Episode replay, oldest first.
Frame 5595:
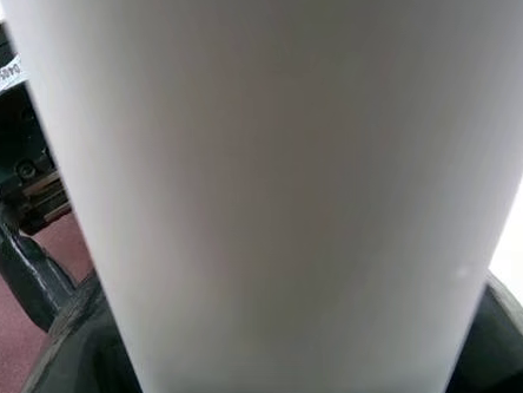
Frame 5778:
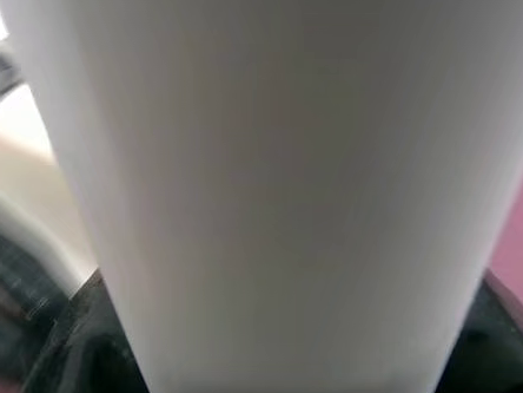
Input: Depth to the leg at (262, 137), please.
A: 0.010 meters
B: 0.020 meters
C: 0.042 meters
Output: C
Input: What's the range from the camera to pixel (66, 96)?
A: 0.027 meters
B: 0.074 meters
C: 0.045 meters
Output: C
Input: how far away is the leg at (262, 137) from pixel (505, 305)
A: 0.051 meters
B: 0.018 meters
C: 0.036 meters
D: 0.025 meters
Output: A
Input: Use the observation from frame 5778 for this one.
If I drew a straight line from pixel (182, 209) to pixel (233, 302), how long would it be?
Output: 0.014 meters
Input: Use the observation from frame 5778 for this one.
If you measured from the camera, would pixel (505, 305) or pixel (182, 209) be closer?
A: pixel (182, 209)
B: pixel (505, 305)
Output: A
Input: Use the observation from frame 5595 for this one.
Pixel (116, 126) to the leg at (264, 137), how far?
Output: 0.015 meters
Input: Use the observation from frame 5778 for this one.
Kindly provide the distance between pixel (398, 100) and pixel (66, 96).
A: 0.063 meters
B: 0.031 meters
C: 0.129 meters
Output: B
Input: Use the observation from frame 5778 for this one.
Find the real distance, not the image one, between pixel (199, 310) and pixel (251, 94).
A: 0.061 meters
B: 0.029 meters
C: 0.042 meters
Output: B
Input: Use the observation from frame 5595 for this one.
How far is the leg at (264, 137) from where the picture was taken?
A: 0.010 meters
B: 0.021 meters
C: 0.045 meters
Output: C
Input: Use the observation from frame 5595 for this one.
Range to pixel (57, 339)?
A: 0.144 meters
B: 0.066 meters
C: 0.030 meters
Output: B
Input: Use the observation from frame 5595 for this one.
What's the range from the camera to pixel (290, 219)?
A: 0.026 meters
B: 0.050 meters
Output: B
